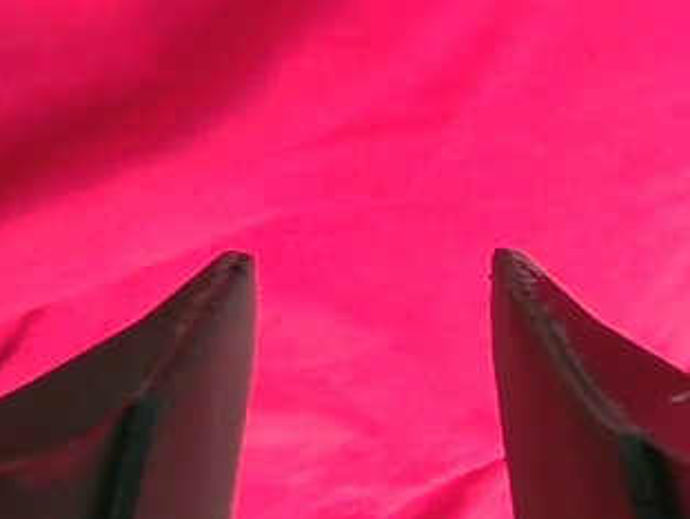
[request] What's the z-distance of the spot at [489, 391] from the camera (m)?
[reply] Roughly 0.285 meters.
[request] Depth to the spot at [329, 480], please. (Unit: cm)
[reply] Somewhere near 27.9 centimeters.
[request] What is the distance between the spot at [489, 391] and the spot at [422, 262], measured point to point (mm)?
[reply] approx 64 millimeters
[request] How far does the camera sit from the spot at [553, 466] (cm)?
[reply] It's roughly 9.9 centimeters from the lens.
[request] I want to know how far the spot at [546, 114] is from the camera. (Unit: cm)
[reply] Looks like 22.9 centimeters.
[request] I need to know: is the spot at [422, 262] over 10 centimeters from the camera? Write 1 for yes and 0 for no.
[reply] 1
